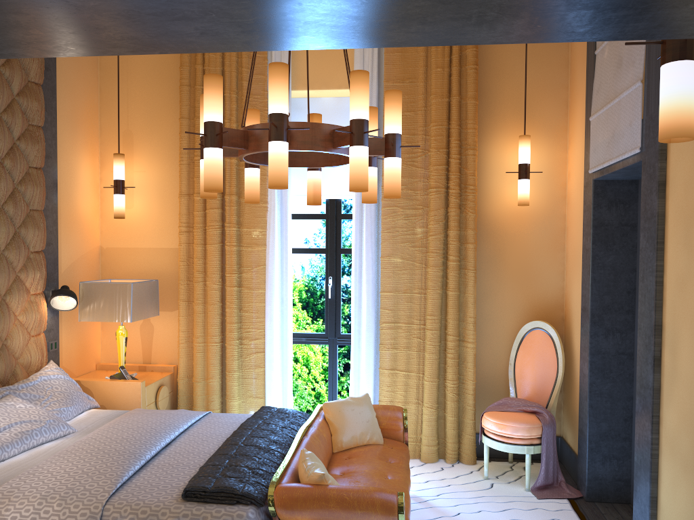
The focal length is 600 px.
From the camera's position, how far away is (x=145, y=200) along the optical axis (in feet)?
16.9

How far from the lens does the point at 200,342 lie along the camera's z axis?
4.91 m

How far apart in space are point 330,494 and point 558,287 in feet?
9.51

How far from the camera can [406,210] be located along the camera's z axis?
187 inches

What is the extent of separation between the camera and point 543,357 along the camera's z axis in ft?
15.0

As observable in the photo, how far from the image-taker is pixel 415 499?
13.3ft

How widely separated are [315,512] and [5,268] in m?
2.61

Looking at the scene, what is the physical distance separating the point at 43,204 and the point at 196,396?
1883 millimetres

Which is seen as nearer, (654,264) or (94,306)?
(654,264)

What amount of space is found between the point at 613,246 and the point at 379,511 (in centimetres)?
243

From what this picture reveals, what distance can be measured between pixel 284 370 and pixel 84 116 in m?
2.66

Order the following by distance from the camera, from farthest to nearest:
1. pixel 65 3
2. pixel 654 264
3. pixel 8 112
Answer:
pixel 8 112 > pixel 654 264 > pixel 65 3

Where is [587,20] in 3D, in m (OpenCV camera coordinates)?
(0.44, -0.46, 1.10)

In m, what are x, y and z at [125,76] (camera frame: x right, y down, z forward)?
(-1.89, -1.68, 5.13)

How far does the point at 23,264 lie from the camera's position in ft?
13.4

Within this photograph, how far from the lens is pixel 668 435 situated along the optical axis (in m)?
2.85

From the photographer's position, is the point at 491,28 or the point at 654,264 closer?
the point at 491,28

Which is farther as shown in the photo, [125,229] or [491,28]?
[125,229]

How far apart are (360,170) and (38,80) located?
9.29 ft

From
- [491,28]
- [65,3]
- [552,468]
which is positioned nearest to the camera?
[65,3]

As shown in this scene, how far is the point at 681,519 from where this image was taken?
2.70 meters

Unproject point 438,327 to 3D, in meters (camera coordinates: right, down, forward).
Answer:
(0.71, 0.43, 4.70)

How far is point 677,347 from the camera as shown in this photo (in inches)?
109
